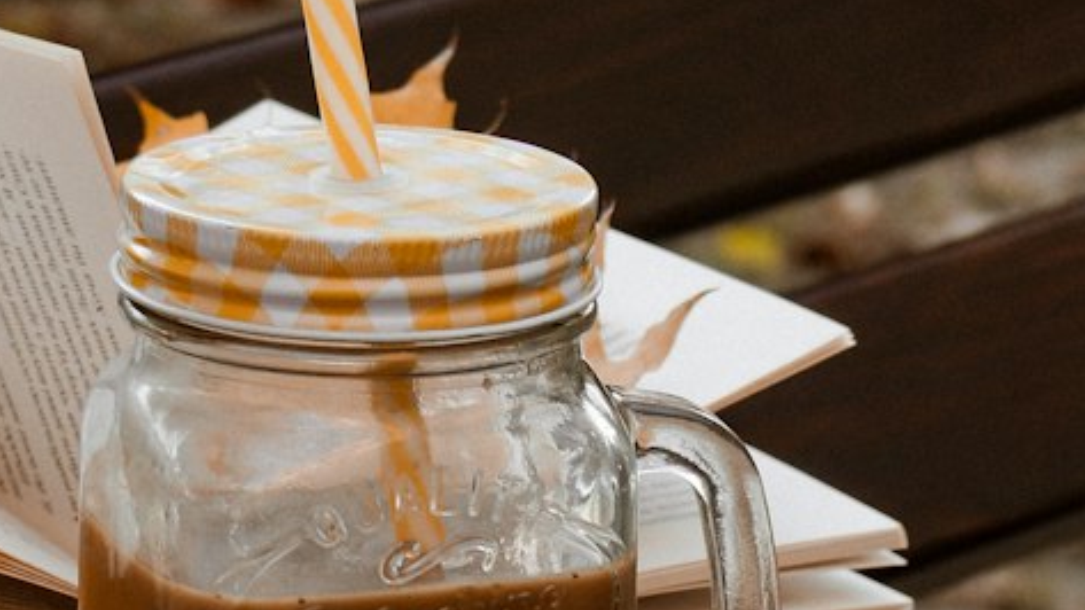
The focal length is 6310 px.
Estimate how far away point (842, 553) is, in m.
1.125
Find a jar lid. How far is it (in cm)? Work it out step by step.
Position in the image: (358, 235)
Opposite edges: (131, 223), (595, 241)
Size in the image = sqrt((595 - 131)**2 + (241 - 223)**2) = 464 px
Real size ~ 6.8 cm
Distance from the camera = focal length * real size / size in the image = 6310 * 6.8 / 464 = 92.5 cm
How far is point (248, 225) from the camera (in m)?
0.915
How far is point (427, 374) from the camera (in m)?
0.926
